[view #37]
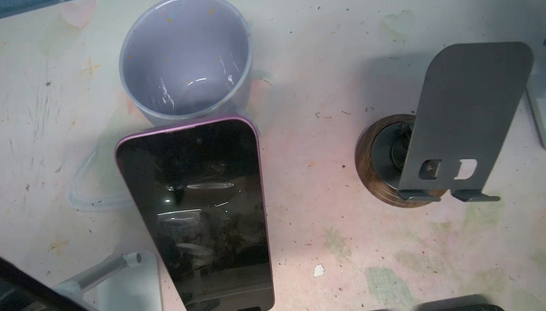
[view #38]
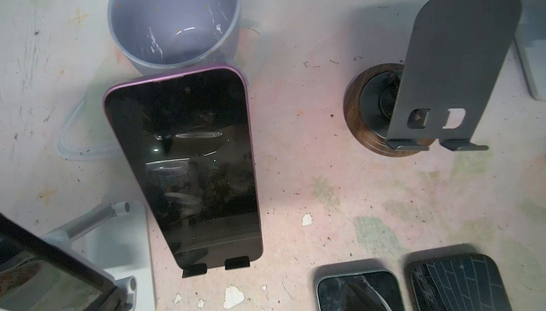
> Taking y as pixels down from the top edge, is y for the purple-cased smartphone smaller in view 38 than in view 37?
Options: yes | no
yes
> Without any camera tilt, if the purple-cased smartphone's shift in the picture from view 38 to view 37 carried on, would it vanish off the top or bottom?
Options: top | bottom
bottom
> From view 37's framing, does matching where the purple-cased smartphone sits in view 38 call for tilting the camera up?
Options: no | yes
no
